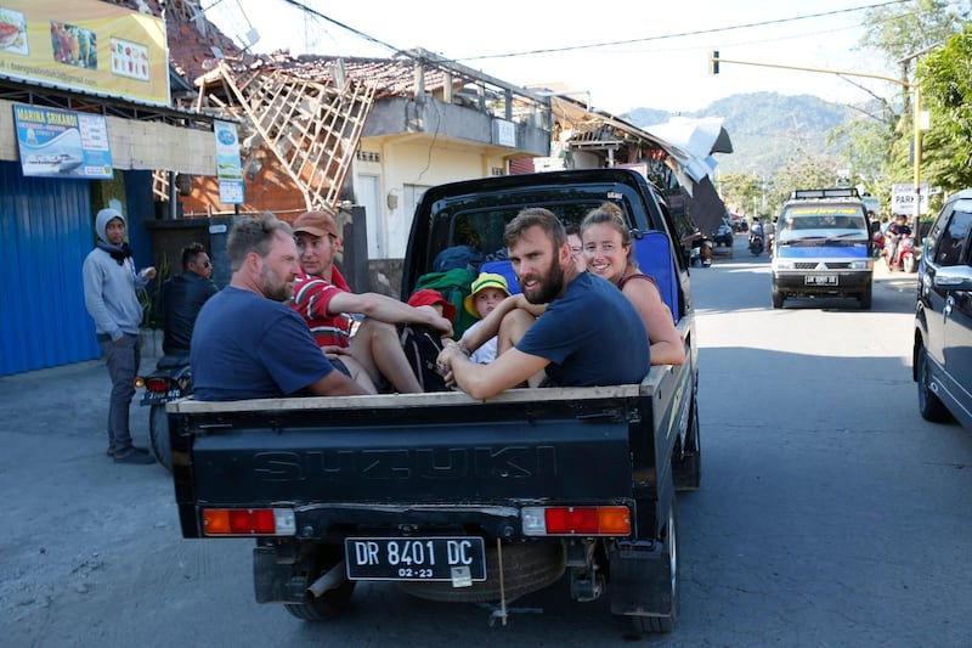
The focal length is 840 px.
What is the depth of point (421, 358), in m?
4.30
